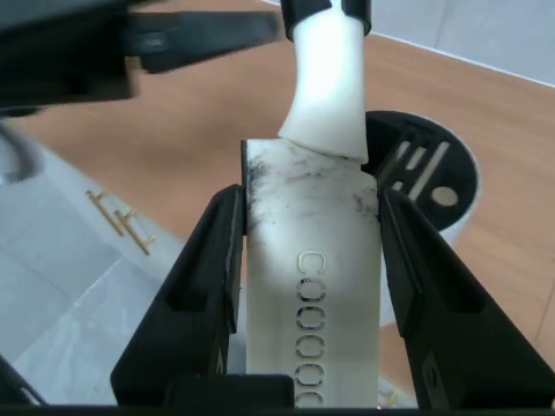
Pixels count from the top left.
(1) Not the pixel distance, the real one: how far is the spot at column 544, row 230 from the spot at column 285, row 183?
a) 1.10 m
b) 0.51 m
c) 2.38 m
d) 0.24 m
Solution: b)
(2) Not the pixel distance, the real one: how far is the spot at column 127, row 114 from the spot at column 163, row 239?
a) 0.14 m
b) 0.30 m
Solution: b)
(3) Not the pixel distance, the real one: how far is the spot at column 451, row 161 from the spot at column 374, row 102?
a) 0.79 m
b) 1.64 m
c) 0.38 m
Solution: c)
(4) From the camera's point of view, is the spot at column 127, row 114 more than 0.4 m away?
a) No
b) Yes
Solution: b)
